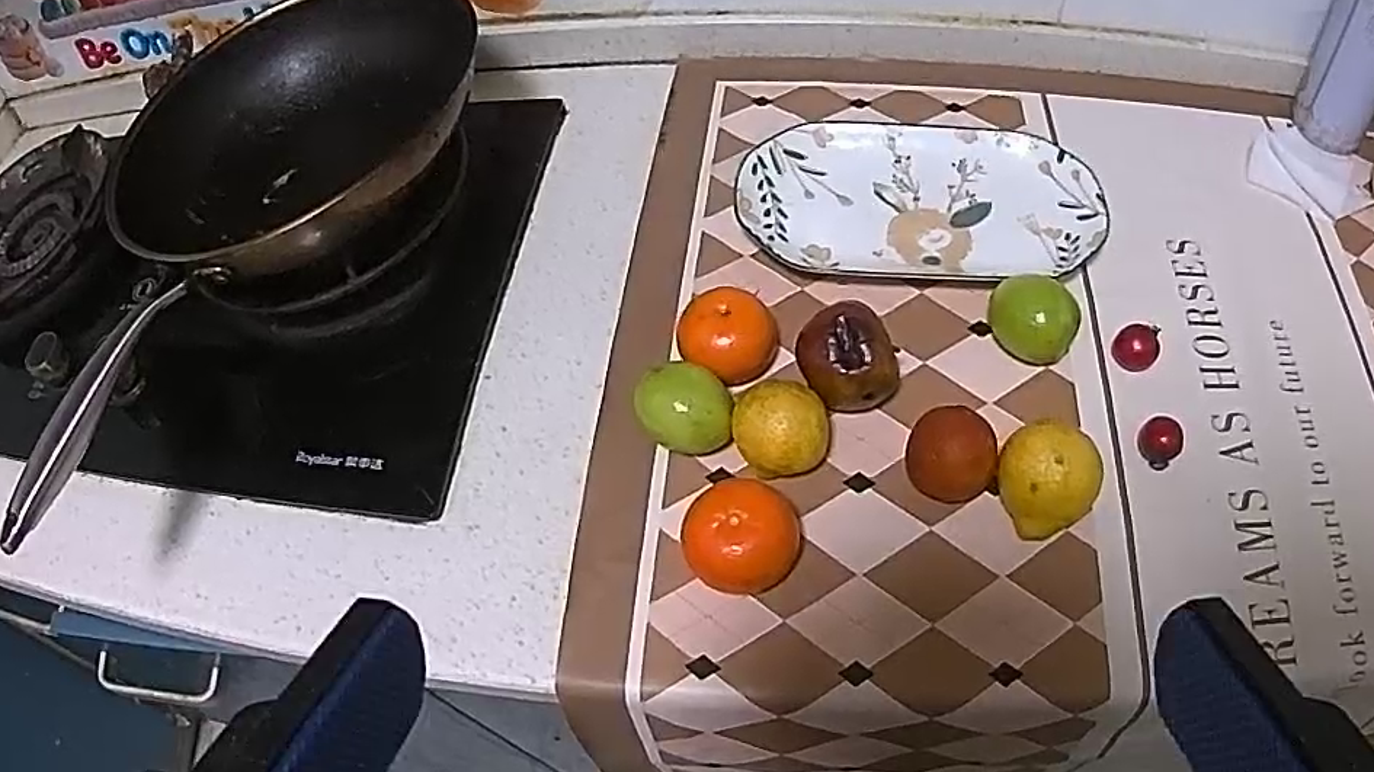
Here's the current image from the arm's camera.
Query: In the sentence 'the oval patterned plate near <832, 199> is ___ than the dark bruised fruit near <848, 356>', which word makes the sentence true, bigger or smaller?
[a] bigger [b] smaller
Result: a
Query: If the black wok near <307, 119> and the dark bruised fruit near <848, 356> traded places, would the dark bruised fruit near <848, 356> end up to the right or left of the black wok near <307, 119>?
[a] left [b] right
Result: a
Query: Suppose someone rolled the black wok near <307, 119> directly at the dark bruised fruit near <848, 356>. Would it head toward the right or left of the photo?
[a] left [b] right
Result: b
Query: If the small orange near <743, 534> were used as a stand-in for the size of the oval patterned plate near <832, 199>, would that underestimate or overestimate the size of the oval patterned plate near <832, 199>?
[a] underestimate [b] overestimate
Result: a
